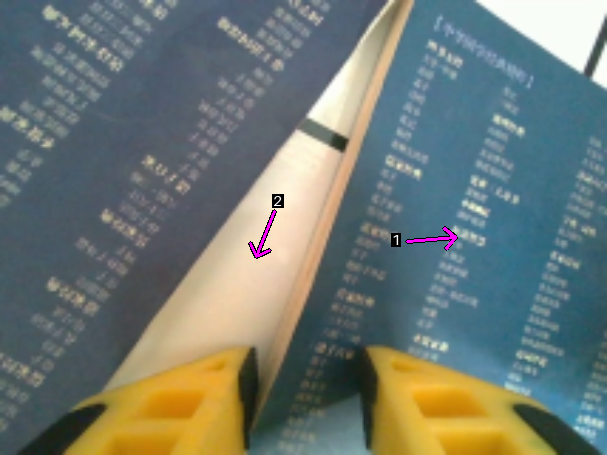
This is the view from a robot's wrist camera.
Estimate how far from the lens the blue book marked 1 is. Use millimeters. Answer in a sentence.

I'd say 99 millimetres.

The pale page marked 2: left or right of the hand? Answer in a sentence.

That's left.

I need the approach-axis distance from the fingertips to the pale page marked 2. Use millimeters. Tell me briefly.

Something like 11 millimetres.

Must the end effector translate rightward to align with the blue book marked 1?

Yep.

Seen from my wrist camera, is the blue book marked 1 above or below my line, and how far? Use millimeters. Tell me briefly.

26 millimetres up in the tool frame.

